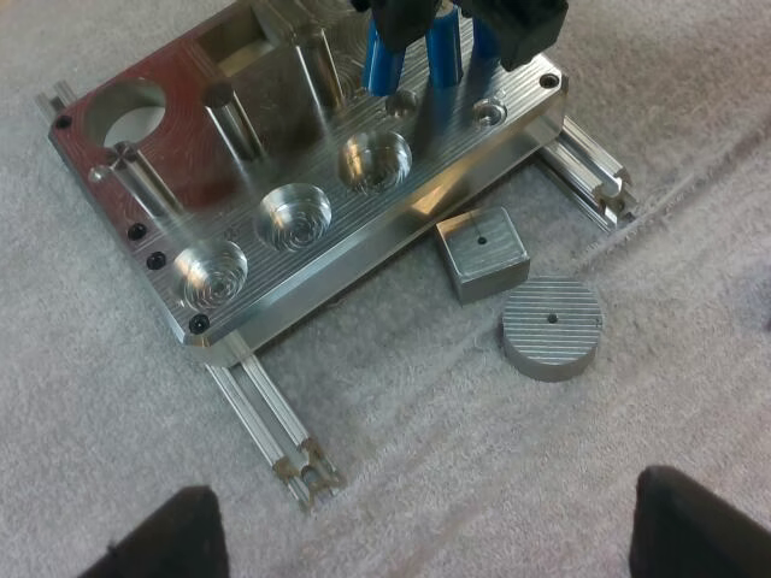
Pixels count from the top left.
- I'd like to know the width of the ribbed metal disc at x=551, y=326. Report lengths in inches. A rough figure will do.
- The width of the ribbed metal disc at x=551, y=326 is 2 inches.
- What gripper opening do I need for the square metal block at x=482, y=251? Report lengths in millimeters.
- The physical width of the square metal block at x=482, y=251 comes out to 42 millimeters.
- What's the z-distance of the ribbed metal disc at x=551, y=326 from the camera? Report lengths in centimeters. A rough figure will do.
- The distance between the lens and the ribbed metal disc at x=551, y=326 is 37 centimeters.
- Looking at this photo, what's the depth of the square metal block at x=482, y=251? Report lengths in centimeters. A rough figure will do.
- The camera is separated from the square metal block at x=482, y=251 by 39 centimeters.
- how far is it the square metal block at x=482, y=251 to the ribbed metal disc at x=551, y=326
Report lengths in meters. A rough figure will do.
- A straight line from the square metal block at x=482, y=251 to the ribbed metal disc at x=551, y=326 would be 0.06 meters long.
